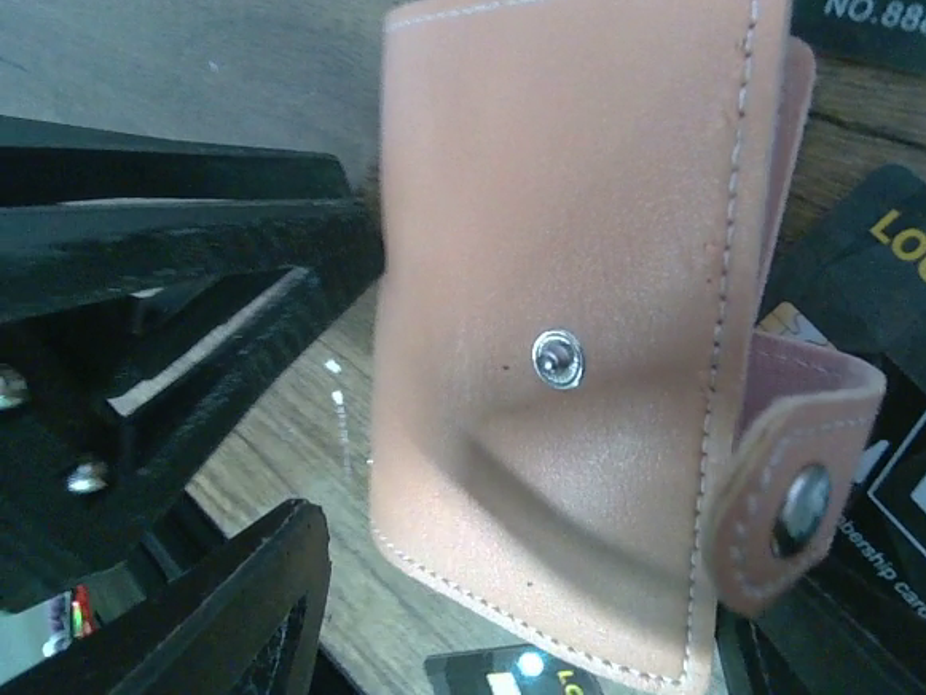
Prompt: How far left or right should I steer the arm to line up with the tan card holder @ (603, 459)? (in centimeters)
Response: Maybe 1.2 centimeters right.

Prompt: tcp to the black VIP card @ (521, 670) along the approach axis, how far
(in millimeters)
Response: Still 19 millimeters.

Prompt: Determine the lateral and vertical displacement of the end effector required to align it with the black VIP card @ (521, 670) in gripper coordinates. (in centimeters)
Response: Move the gripper 0.2 centimeters right and 5.9 centimeters down.

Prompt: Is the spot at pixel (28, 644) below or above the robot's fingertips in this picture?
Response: The spot at pixel (28, 644) appears below the robot's fingertips in the picture.

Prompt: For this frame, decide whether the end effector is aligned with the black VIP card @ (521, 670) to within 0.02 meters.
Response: No.

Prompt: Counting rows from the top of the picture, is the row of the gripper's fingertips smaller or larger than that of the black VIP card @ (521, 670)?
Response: The row number is smaller for the gripper's fingertips.

